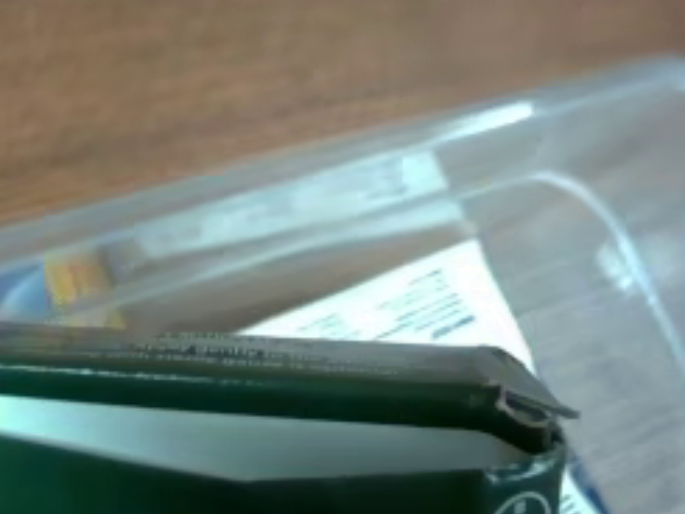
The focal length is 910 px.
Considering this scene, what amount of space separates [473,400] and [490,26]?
24.7cm

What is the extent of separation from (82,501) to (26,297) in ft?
0.47

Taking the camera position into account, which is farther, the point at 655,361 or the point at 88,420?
the point at 655,361

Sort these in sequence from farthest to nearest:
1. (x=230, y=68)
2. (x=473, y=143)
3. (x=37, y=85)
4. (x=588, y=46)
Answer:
(x=588, y=46), (x=230, y=68), (x=37, y=85), (x=473, y=143)

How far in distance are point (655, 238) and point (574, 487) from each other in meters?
0.12

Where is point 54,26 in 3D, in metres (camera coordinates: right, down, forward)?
(-0.074, -0.059, 0.229)

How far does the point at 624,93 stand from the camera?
0.547 feet

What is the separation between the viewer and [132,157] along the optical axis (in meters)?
0.23

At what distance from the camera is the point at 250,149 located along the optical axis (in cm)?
24.2

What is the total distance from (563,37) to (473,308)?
0.470 ft

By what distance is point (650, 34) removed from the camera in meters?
0.33

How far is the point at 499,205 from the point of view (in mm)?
274

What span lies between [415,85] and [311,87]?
35mm

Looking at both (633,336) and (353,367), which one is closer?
(353,367)

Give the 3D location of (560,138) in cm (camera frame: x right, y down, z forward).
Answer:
(3.9, -2.1, 17.5)

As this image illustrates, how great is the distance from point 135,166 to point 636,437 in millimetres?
159

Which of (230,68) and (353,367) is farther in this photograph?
(230,68)

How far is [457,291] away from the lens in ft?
0.66

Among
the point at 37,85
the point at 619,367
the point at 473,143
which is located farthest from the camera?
the point at 619,367

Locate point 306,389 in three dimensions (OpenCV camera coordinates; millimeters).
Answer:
(-3, 10, 68)

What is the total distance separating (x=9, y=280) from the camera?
0.20 meters

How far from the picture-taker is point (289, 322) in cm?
17.8

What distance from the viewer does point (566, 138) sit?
176 millimetres
